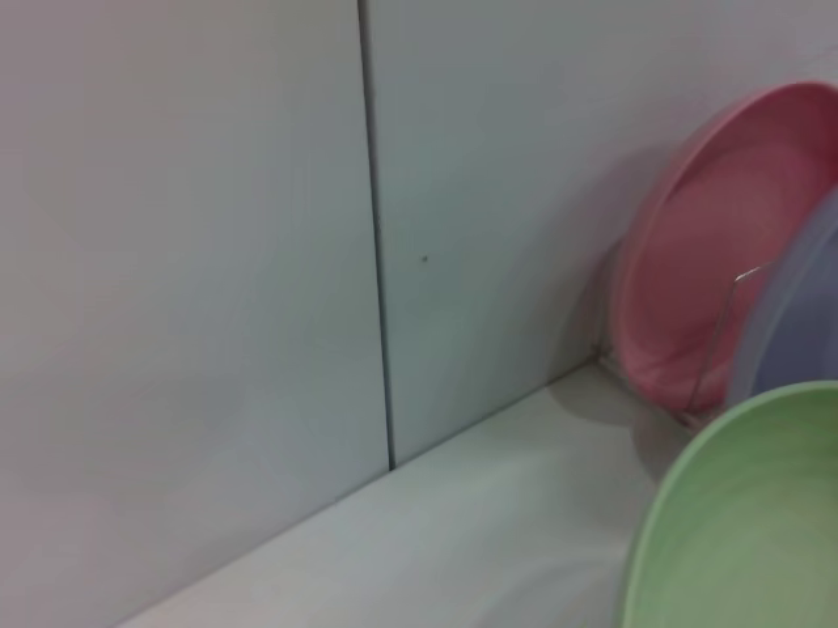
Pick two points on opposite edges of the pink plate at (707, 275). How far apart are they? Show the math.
True size ≈ 18.6 cm
Edges: (636, 389), (800, 82)
Size in pixels = √((800 - 636)² + (389 - 82)²) = 348 px
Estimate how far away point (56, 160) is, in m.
0.280
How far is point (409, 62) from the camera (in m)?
0.346
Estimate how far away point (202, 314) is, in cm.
34.6
